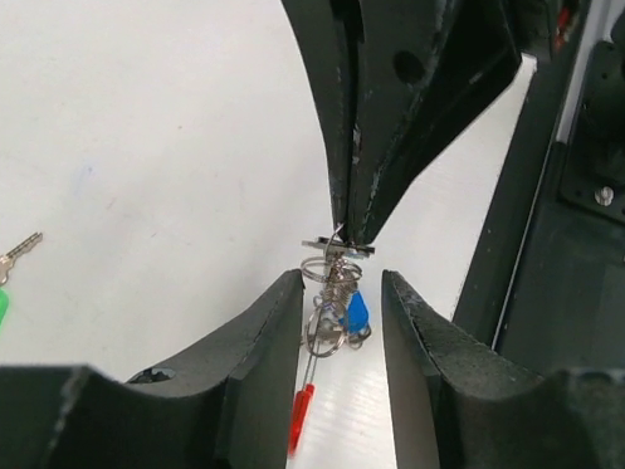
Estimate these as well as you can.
Is distance camera to the surface at x=360, y=376 smaller than 700 mm? Return JSON.
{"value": true}
Depth reading at the surface at x=416, y=200 in mm? No need to be exact. Return JSON.
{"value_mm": 391}
Which is nearer to us in this shot, the surface at x=156, y=60 or the surface at x=336, y=112? Return JSON.
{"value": "surface at x=336, y=112"}
Between the surface at x=336, y=112 and the surface at x=34, y=128, how far is it in mm? No need to be exact. Return JSON.
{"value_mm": 362}
Give an estimate of the distance between the surface at x=416, y=200 and the surface at x=156, y=60. Give it in mm. No need to be exact. Return JSON.
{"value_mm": 261}
